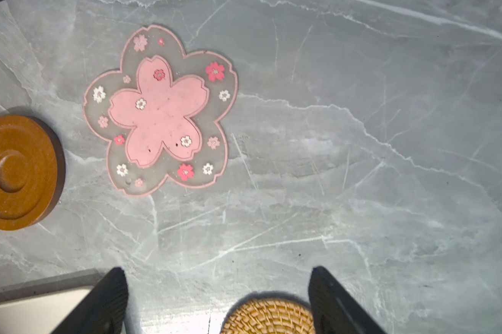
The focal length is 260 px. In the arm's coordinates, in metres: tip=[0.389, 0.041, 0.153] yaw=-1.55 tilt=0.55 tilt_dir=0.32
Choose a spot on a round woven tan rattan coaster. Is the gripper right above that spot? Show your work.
Round woven tan rattan coaster: at (268, 333)
Going straight down, the gripper lands at: (242, 203)
Offset right in the image ≈ 0.021 m
Offset up in the image ≈ -0.101 m
Image right, in the arm's axes = (cos(yaw), sin(yaw)) = (cos(-1.55), sin(-1.55)) = (0.021, -1.000)
Image up, in the arm's axes = (-sin(yaw), cos(yaw)) = (1.000, 0.021)
Move = offset right × image right + offset up × image up = 0.021 × (0.021, -1.000) + (-0.101) × (1.000, 0.021) = (-0.101, -0.023) m
New position = tip + move = (0.389, 0.041) + (-0.101, -0.023) = (0.288, 0.018) m
Distance to move = √((-0.101)² + (-0.023)²) = 0.104 m
Lined up (within 0.02 m)? 0.104 ≥ 0.02, so no
